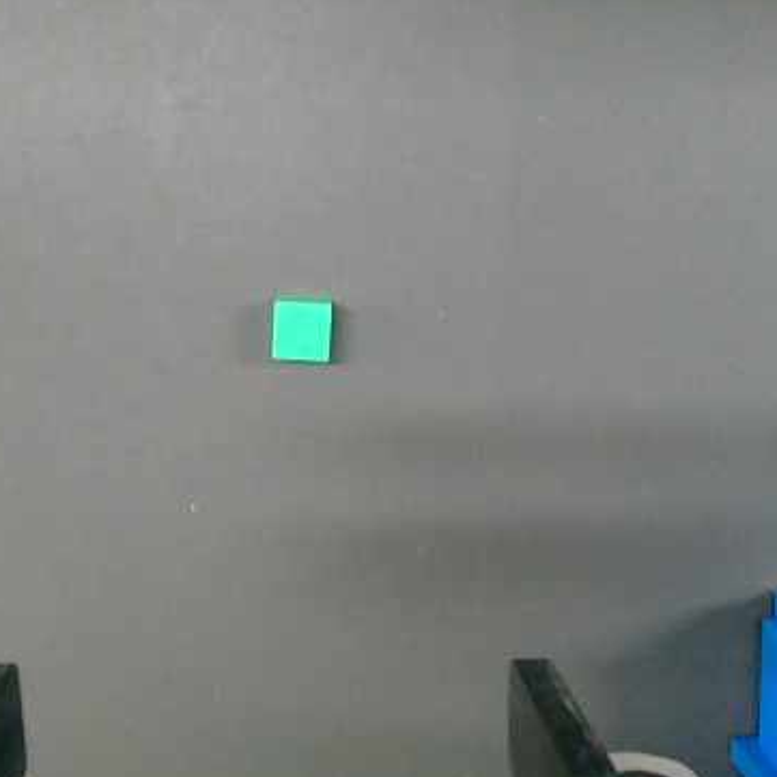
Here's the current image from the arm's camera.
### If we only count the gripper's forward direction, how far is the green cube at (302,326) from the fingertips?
around 364 mm

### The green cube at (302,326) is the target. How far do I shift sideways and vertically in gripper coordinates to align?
left by 2 mm, up by 77 mm

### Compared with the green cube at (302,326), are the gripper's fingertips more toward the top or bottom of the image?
bottom

